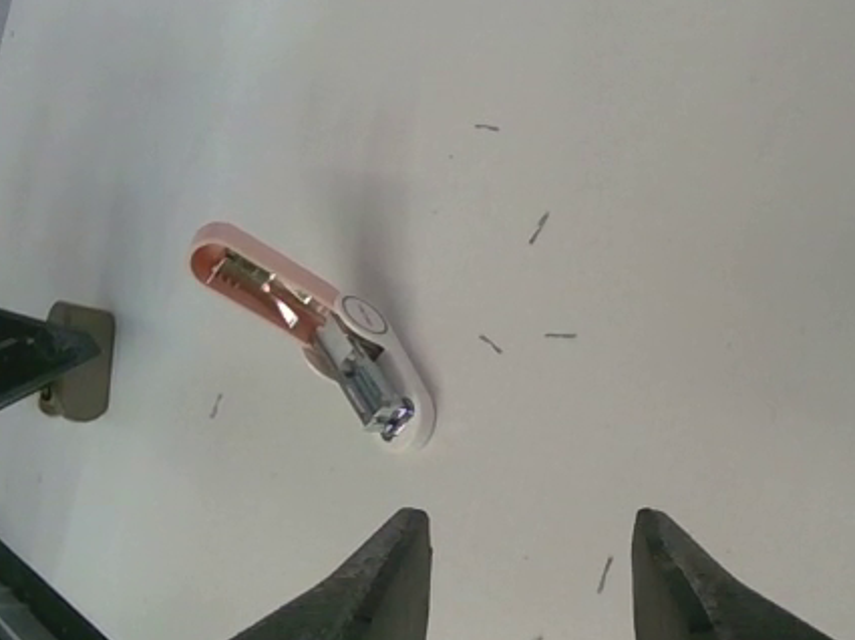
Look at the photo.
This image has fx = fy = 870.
<question>Please say if the stapler @ (312, 335) is on the left or right of the tool.</question>
<answer>left</answer>
<question>how far forward along the tool axis is the stapler @ (312, 335) relative to the finger tips
Answer in cm. Digits only.</question>
<answer>16.0</answer>
